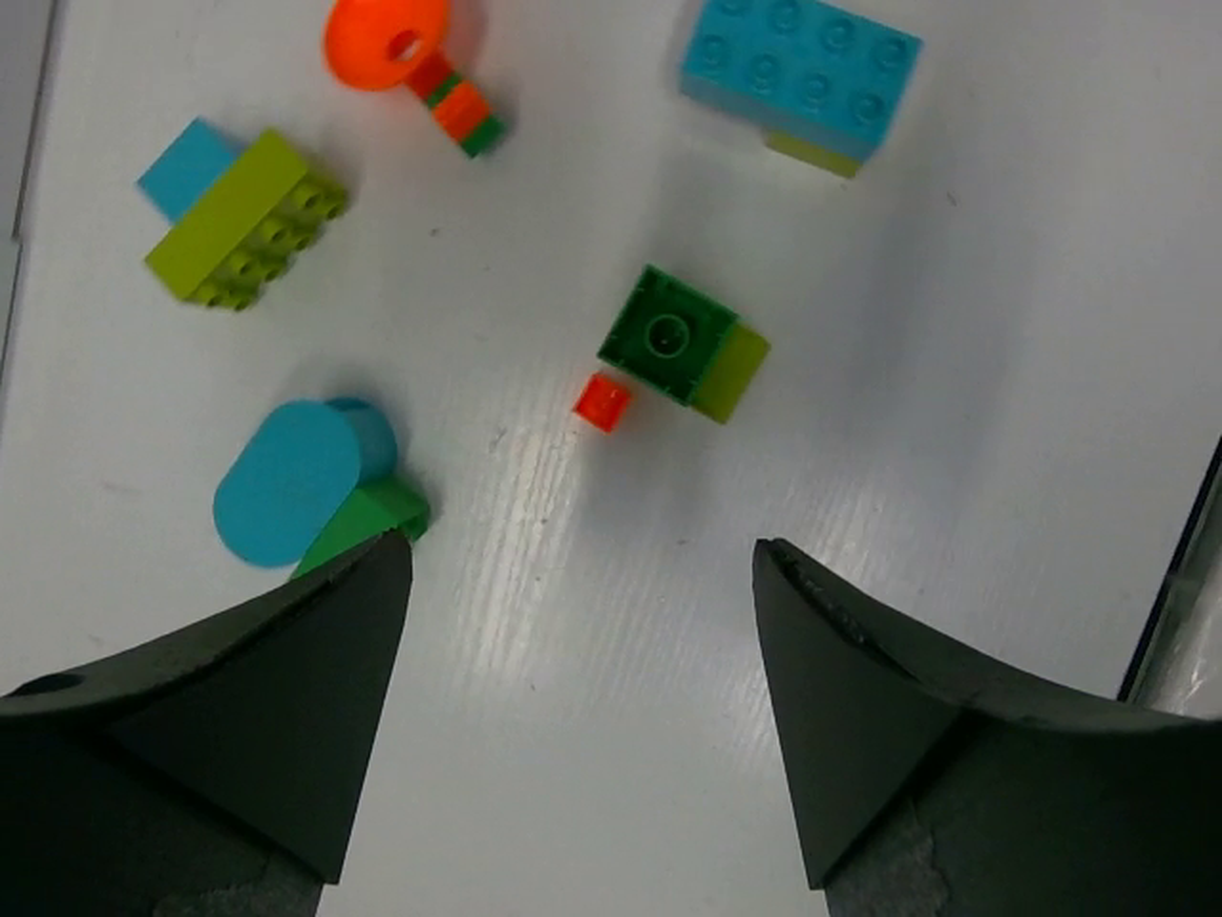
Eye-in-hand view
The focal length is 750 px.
Prompt: Should the camera pan left to bring the teal oval lego near (316, 449) to the centre of the shot?
Response: yes

Prompt: After mirroring the image top-to-bottom, is the teal oval lego near (316, 449) on the right or left side?
Response: left

